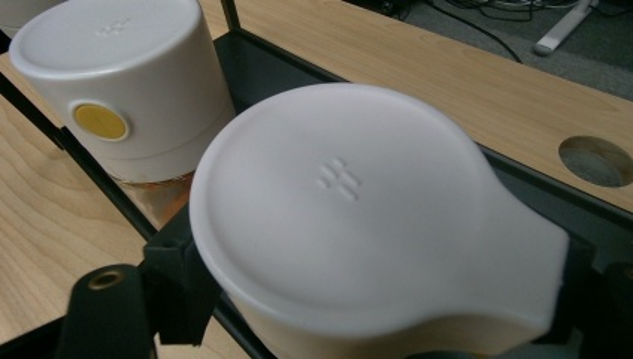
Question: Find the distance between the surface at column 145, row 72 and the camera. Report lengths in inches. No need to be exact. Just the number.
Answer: 4

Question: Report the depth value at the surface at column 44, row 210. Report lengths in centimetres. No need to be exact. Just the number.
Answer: 24

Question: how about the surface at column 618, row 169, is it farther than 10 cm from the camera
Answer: yes

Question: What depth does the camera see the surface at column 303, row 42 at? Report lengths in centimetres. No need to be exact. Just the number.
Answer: 35

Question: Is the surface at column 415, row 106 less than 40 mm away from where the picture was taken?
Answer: no

